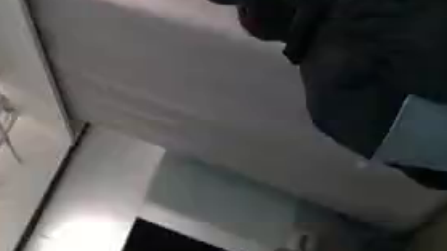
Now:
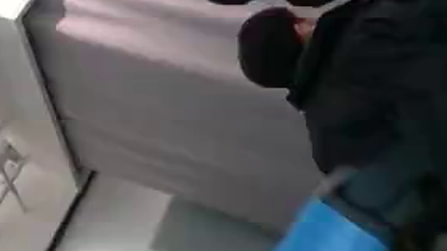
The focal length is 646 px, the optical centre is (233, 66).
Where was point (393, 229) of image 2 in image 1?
moved
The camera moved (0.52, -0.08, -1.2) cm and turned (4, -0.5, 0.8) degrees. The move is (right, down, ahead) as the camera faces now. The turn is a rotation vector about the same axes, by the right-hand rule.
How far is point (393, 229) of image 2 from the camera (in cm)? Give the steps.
Same point in image 1: it moved, so can't triangulate
Depth by eye: about 17.1 cm
